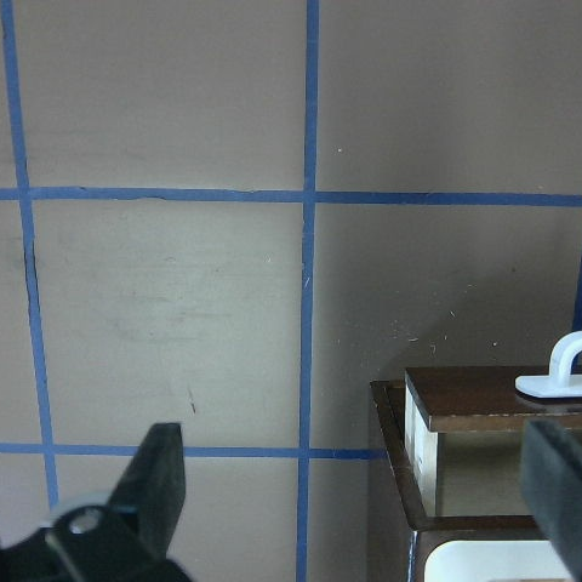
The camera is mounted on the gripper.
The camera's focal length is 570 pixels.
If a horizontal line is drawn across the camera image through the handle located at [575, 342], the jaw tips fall below it.
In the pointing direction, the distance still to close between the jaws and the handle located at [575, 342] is 17.6 cm.
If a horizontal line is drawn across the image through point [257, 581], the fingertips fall above it.
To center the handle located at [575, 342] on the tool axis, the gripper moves 14.0 cm to the right and 2.9 cm down.
